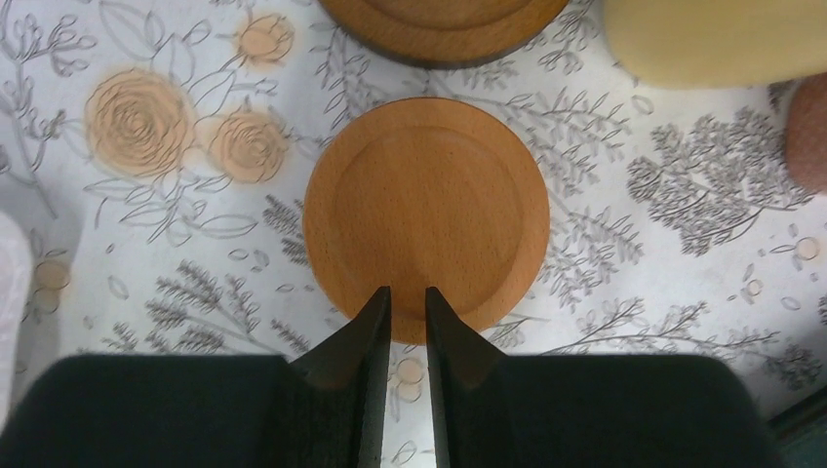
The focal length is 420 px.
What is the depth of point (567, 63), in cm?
15.6
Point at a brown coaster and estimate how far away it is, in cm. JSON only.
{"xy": [426, 200], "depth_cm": 15.0}
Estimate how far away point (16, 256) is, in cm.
13.3
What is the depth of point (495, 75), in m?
0.156
